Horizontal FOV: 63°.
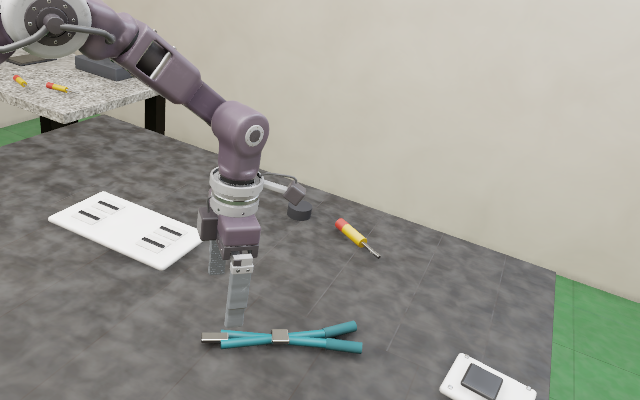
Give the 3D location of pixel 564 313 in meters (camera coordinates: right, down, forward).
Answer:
(1.129, 0.524, 2.428)

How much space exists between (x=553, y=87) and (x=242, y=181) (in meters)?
2.15

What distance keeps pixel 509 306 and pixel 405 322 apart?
0.26 meters

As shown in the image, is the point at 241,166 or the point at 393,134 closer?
the point at 241,166

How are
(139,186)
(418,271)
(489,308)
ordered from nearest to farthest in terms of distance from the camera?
1. (489,308)
2. (418,271)
3. (139,186)

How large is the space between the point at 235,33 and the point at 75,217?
2084mm

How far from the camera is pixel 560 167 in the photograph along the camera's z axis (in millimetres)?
2520

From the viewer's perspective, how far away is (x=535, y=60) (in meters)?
2.39

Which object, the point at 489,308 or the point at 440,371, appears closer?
the point at 440,371

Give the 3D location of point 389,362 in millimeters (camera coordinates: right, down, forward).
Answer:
(121, 282, 912)

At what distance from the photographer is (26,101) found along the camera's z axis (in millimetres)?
1798

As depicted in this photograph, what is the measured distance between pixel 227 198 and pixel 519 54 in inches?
83.86

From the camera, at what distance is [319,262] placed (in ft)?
3.75

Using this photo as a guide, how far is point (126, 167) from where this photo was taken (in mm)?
1386

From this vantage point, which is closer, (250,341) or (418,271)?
(250,341)

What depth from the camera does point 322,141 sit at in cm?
298.9

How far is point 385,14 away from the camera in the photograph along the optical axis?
8.481ft

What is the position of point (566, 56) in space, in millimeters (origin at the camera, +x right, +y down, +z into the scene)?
(1094, -637, 2335)

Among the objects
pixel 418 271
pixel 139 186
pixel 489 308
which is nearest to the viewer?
pixel 489 308

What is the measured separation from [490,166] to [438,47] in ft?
2.12

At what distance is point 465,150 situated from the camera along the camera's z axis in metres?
2.67

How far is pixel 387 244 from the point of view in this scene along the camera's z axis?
125.7 centimetres

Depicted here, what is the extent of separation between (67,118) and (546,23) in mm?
1993
